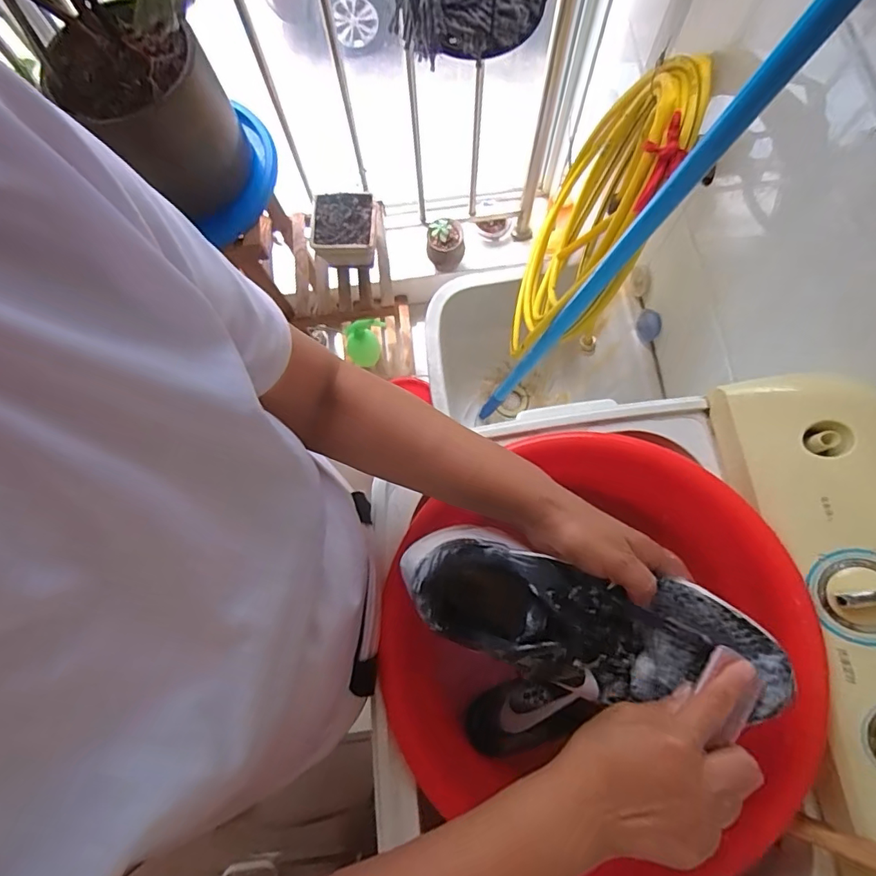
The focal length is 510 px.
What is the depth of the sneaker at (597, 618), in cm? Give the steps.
Opposite edges: (403, 580), (794, 677)
Physical size across the line of sight ≈ 31.0 cm
Size in the image = √((794 - 403)² + (677 - 580)²) = 403 px
Distance = focal length × physical size / size in the image = 510 × 31.0 / 403 = 39.2 cm
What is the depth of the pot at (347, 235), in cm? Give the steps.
Opposite edges: (346, 192), (346, 267)
Physical size across the line of sight ≈ 14.6 cm
Size in the image = 267 - 192 = 75 px
Distance = focal length × physical size / size in the image = 510 × 14.6 / 75 = 99.3 cm
